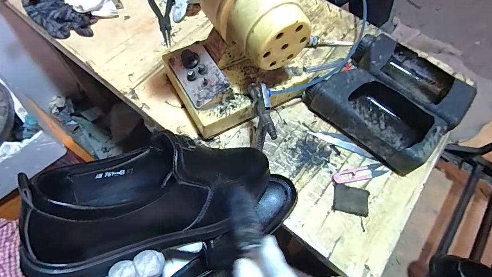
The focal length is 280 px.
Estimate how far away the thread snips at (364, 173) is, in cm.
46.4
